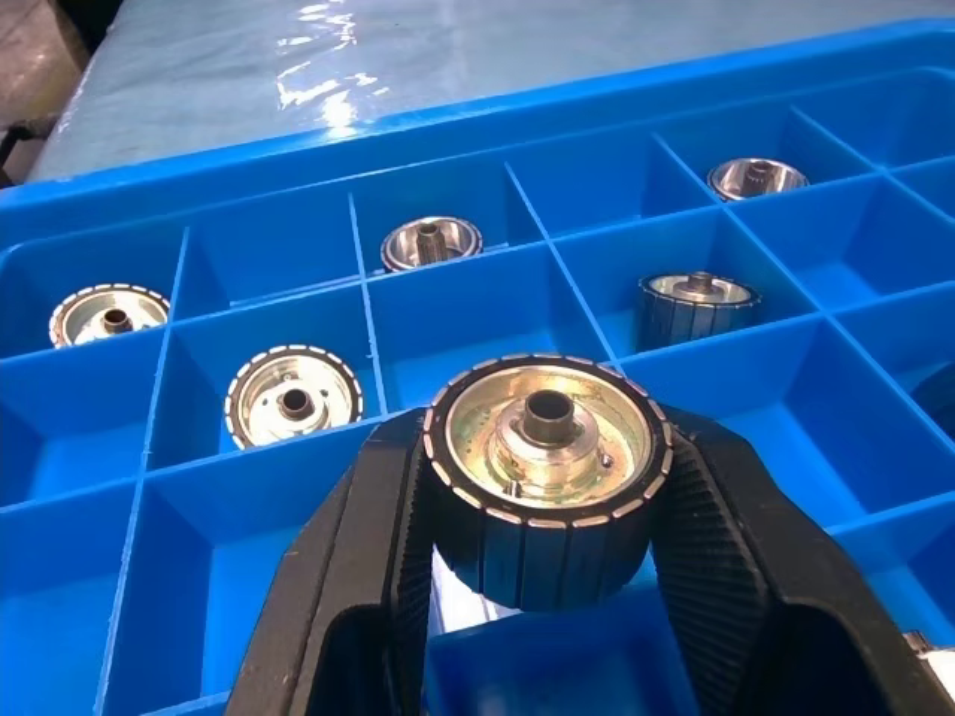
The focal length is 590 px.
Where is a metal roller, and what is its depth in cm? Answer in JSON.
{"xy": [548, 451], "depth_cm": 7.7}
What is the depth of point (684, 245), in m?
0.187
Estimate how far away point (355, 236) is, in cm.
18.1
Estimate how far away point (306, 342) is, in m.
0.173
